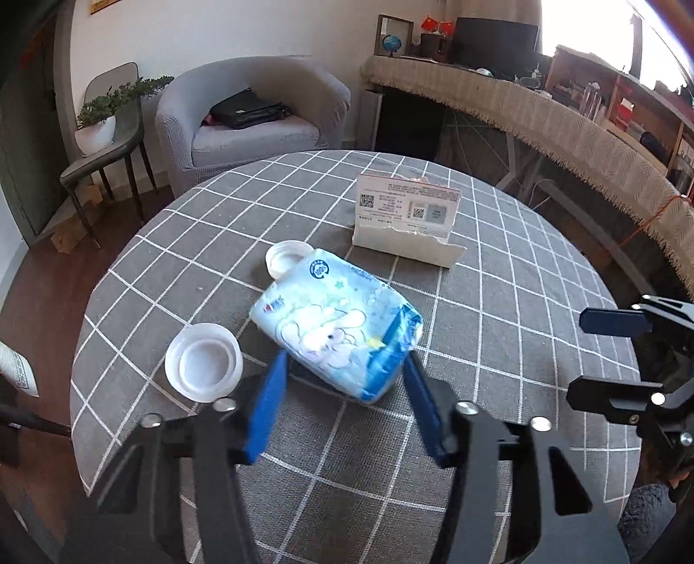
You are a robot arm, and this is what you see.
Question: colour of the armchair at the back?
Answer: light grey

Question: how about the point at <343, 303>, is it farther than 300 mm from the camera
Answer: Nope

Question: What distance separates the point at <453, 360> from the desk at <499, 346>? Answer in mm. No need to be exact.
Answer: 37 mm

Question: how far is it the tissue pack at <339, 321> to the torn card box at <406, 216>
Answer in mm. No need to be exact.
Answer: 106 mm

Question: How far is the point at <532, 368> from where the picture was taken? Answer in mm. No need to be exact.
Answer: 132 mm

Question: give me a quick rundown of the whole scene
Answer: A gripper is reaching over a round table with a grey and white checked cloth, with a blue cartoon-print pack between its fingers. Two round white plastic pieces and an open card box are also on the table. Behind it there's an armchair, a chair with a plant on it, and a long desk with a monitor by the window.

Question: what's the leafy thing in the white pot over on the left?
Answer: It's a potted green plant sitting on a chair.

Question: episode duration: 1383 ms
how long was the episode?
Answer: 1383 ms

